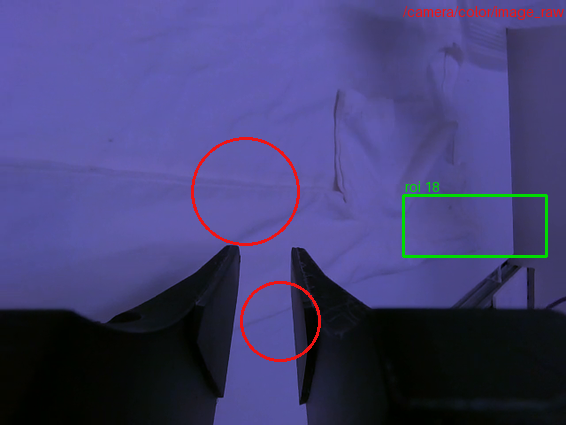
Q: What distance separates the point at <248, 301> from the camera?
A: ~22.7 cm
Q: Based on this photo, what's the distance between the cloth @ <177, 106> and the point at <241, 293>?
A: ~11.9 cm
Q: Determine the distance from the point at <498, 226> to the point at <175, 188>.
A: ~57.2 cm
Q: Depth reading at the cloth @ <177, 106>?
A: ~19.2 cm
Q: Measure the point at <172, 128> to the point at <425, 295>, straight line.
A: ~34.2 cm
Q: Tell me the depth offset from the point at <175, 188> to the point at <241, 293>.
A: ~3.1 cm
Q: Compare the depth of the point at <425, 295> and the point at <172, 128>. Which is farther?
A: The point at <425, 295>
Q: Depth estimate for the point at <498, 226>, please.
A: ~57.3 cm
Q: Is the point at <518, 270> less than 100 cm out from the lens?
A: Yep
